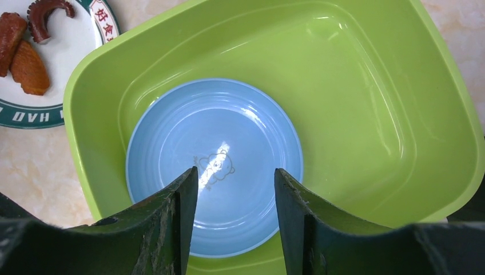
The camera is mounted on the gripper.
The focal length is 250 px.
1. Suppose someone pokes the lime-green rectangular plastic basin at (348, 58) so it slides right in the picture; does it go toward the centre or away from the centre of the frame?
Away from the centre.
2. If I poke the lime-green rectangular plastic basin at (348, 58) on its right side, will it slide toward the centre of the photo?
Yes.
